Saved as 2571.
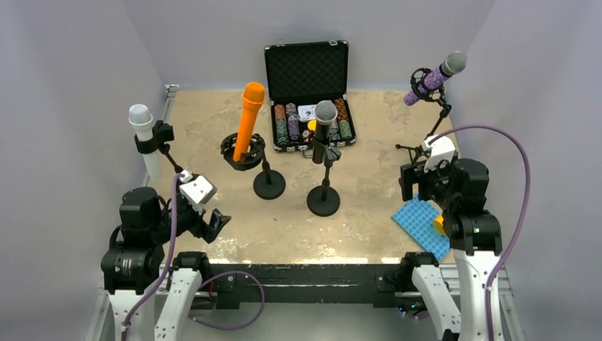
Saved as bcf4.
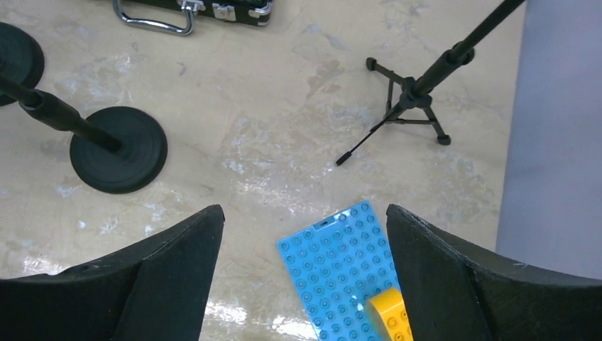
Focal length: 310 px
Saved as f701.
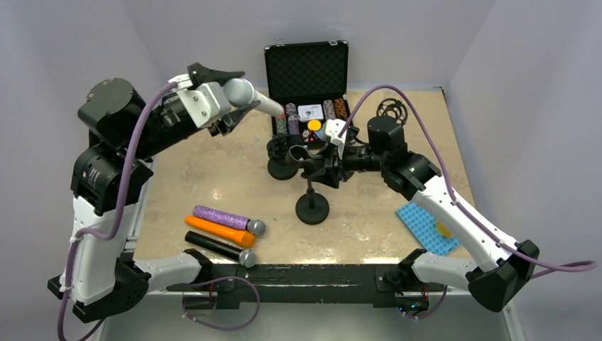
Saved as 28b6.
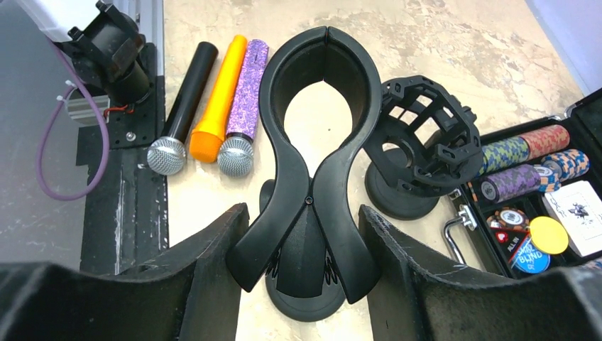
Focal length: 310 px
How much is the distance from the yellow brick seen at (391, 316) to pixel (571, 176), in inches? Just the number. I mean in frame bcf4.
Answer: 11.3
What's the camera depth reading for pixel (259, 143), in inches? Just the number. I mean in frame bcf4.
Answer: 16.1
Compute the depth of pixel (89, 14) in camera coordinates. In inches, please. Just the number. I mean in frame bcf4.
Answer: 16.2
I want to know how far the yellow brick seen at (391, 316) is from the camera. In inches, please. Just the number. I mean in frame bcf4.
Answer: 12.3
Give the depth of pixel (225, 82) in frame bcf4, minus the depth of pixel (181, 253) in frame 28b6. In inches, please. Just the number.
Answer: 12.9
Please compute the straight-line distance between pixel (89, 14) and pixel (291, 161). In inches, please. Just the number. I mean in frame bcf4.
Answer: 13.3
